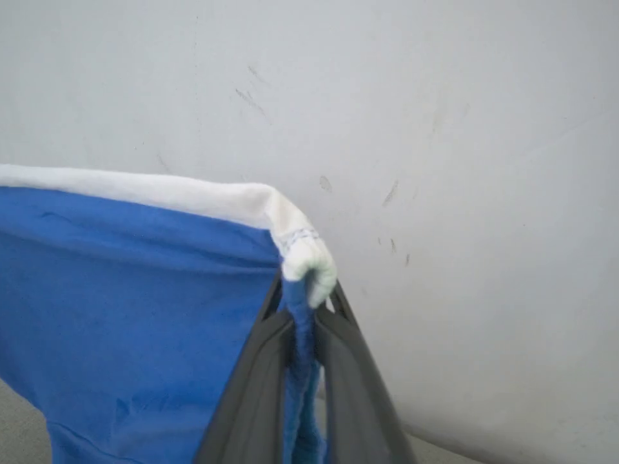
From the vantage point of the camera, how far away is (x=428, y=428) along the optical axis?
1.522ft

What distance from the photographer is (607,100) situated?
0.629ft

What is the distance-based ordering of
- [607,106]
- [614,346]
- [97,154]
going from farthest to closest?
[97,154]
[614,346]
[607,106]

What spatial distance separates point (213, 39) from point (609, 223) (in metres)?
0.339

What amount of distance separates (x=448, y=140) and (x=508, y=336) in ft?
0.707

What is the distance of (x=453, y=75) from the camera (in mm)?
216

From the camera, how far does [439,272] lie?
1.010 ft

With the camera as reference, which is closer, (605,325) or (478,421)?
(605,325)

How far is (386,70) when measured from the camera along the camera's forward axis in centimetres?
22.9

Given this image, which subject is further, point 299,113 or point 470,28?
point 299,113

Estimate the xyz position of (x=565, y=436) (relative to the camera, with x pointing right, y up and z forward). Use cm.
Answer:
(31.0, -24.9, 37.5)

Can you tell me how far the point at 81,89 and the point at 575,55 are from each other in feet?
1.456

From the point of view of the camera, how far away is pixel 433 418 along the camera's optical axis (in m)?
0.447

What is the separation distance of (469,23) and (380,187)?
5.17 inches

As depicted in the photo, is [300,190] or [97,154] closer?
[300,190]

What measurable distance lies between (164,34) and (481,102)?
10.45 inches

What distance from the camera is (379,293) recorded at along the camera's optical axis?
0.352 meters

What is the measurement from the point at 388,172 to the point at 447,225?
0.069 m

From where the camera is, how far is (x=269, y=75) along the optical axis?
26.1 centimetres

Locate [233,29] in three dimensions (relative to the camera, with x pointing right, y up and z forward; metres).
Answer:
(-0.060, 0.161, 0.251)

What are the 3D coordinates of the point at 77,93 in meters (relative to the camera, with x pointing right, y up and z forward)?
(-0.261, 0.156, 0.348)

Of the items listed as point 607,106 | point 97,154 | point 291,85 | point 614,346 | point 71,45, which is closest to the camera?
point 607,106

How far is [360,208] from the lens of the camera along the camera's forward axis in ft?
0.986
